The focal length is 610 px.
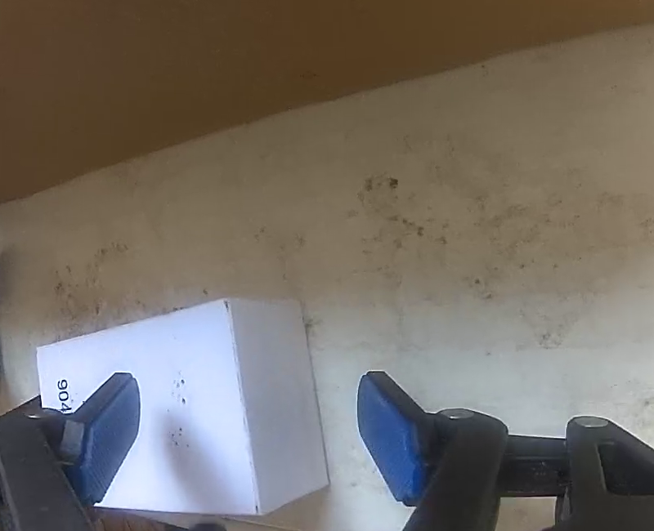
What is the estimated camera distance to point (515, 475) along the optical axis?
90 millimetres

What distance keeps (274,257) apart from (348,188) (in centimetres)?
3.4

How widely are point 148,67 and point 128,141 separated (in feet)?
0.22

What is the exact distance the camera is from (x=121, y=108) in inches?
6.91

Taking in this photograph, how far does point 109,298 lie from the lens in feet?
0.77

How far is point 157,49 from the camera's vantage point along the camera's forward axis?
139 millimetres

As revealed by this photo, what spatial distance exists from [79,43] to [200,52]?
1.20 inches

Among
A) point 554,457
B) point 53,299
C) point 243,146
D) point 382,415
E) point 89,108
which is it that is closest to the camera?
point 554,457

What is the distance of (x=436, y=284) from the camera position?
16.7 centimetres

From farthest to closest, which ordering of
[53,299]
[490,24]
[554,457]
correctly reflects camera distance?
[53,299] > [490,24] > [554,457]

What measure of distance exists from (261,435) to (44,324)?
0.552ft

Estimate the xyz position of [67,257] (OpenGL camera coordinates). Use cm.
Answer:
(-11.4, 0.3, -25.1)

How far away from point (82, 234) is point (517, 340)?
7.21 inches

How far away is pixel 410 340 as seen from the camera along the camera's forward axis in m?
0.17

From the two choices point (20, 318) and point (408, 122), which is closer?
point (408, 122)

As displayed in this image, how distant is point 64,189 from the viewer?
0.838 feet

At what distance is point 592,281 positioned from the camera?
14.4cm

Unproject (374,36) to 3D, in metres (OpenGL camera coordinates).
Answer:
(0.013, 0.056, -0.143)

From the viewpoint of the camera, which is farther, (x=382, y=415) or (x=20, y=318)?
(x=20, y=318)

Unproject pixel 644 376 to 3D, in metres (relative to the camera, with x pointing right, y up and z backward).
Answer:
(0.079, -0.028, -0.135)

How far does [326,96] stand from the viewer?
183 mm

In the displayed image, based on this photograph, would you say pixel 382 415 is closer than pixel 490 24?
Yes

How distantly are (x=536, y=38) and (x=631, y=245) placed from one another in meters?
0.06
